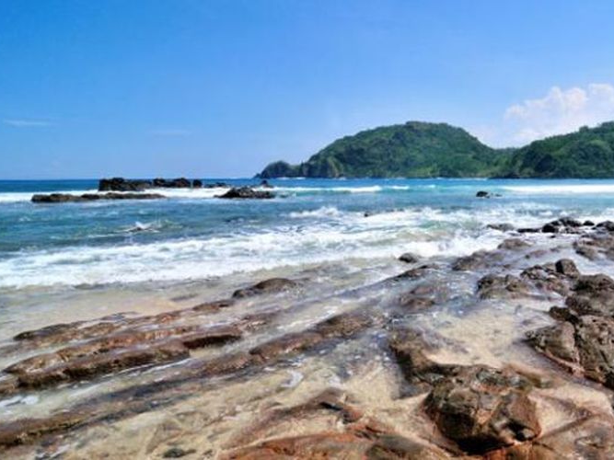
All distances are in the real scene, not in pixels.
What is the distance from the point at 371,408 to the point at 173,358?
9.62ft

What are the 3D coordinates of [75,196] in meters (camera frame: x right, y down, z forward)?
(-24.15, -3.51, 51.32)

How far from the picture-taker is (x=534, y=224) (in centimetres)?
2491

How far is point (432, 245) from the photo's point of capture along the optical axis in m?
16.6

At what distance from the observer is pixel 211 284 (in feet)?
36.6

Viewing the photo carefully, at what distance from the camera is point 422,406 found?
456 cm

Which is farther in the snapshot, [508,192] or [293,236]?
[508,192]

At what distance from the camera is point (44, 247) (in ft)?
58.1

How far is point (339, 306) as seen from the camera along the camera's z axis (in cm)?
872

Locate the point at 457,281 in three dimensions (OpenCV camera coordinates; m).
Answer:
(3.34, 1.13, 10.60)

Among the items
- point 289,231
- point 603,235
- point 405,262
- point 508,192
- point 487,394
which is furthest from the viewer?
point 508,192

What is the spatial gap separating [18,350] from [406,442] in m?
5.71

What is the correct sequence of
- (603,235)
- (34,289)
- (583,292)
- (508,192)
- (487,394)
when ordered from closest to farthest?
(487,394) → (583,292) → (34,289) → (603,235) → (508,192)

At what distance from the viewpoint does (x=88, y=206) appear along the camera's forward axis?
41.1 meters

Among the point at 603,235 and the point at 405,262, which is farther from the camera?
the point at 603,235

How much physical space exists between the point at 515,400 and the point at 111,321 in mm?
6373

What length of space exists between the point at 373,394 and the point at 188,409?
188cm

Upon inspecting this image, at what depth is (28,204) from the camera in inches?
1784

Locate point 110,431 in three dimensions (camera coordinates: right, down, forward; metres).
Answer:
(-1.78, 1.82, 4.43)

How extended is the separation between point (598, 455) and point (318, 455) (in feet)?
7.11

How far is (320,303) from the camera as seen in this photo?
8988mm

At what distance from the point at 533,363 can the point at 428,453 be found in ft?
8.89

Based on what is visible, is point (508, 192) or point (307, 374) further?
point (508, 192)
